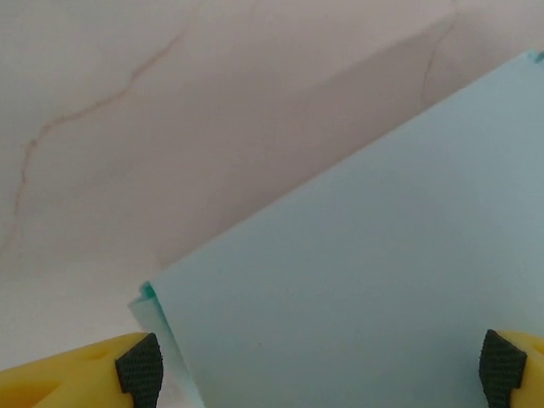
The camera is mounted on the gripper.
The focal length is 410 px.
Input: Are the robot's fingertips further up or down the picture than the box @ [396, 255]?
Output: down
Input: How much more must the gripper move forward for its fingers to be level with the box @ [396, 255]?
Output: 1.1in
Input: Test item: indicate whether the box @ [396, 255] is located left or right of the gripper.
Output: right
